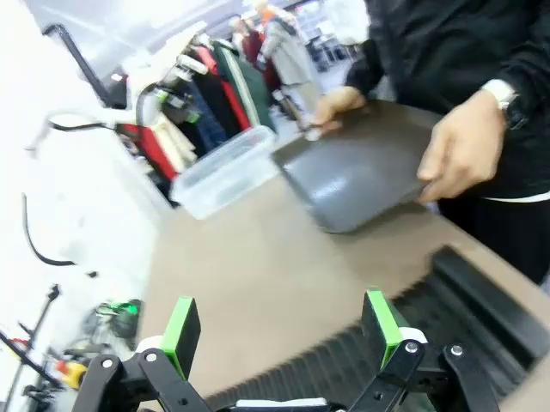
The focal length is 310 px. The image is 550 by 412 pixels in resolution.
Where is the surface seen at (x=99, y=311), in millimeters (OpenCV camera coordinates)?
(-590, 328, 888)

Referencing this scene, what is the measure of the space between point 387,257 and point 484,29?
367 mm

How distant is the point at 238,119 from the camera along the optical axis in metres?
1.88

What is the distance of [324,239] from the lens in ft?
1.75

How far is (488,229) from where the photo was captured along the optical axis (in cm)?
46.9

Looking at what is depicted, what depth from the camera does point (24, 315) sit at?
3.489 ft

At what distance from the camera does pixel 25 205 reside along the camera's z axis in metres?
0.80

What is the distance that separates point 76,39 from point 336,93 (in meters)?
3.76

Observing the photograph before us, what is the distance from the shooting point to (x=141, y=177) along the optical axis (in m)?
2.30

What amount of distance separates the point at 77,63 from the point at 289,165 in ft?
6.76

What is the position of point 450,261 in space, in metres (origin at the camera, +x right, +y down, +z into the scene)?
(0.197, 0.054, 0.308)

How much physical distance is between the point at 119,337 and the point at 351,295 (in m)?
0.79

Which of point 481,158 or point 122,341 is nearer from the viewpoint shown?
point 481,158

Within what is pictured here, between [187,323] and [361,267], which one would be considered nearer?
[187,323]

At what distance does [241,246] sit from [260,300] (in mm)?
187

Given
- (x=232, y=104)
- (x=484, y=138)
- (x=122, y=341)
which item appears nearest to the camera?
(x=484, y=138)

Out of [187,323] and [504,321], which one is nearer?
[187,323]

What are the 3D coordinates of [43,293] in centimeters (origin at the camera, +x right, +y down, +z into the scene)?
(-114.2, 39.4, 118.9)

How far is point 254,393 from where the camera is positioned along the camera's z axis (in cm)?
32.5

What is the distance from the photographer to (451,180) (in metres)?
0.33

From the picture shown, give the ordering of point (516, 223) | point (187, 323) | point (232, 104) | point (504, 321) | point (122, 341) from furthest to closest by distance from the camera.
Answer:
1. point (232, 104)
2. point (122, 341)
3. point (516, 223)
4. point (504, 321)
5. point (187, 323)

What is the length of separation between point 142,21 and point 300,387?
510.2 cm

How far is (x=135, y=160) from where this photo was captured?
234.3cm
